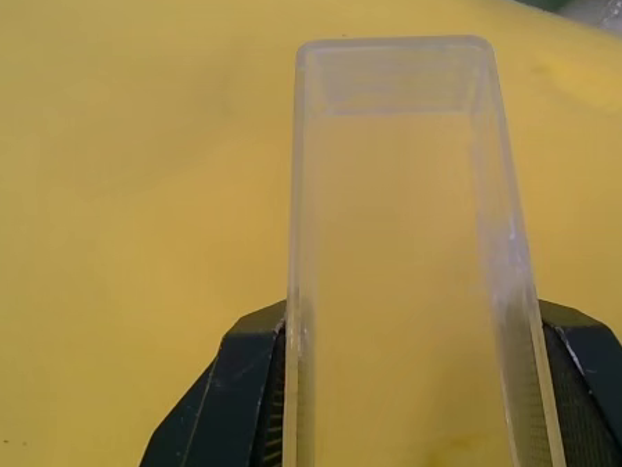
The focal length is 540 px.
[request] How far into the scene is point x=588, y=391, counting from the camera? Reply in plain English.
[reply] 2.5 inches.
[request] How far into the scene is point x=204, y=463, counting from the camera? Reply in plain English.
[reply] 2.4 inches.
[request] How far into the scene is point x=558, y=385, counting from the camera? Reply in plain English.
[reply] 2.8 inches.
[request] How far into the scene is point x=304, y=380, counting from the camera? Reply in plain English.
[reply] 3.4 inches.
